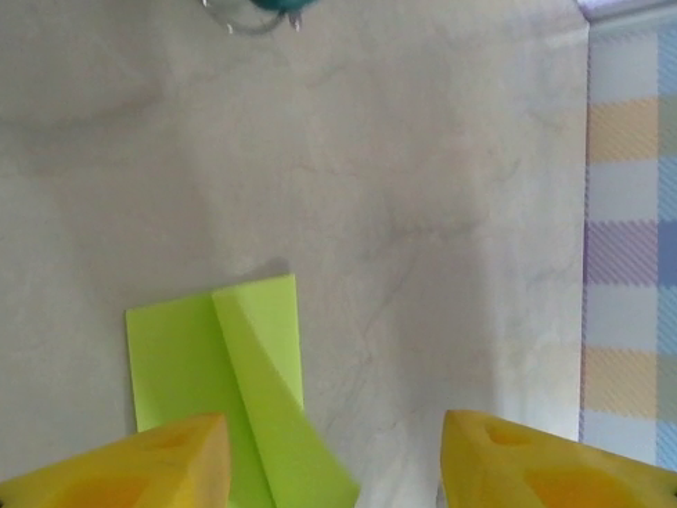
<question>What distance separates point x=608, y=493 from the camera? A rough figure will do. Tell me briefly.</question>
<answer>Seen from the camera, point x=608, y=493 lies at a depth of 7 centimetres.</answer>
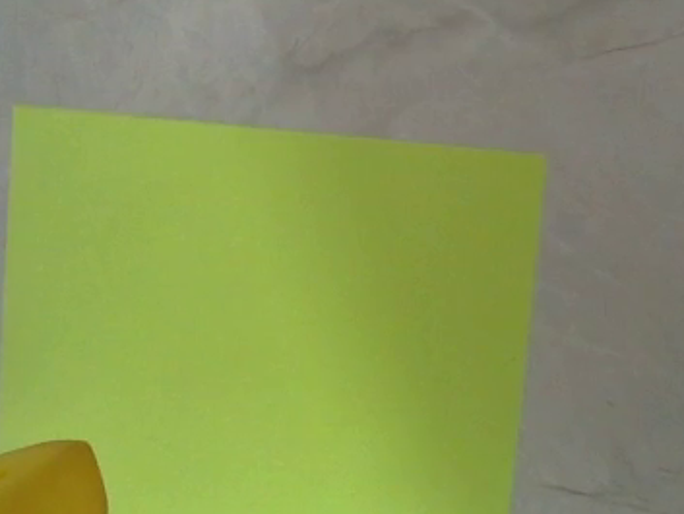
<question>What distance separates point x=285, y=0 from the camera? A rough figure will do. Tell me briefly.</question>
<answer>Seen from the camera, point x=285, y=0 lies at a depth of 20 centimetres.</answer>
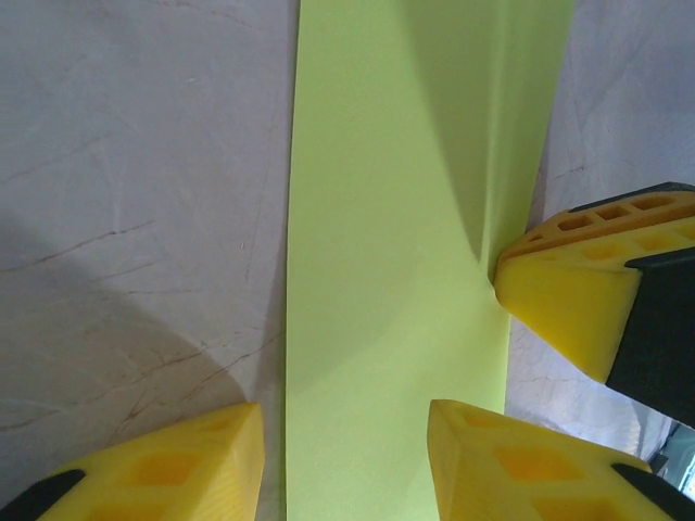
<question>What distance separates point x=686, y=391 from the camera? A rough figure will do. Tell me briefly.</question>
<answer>Seen from the camera, point x=686, y=391 lies at a depth of 11 centimetres.</answer>
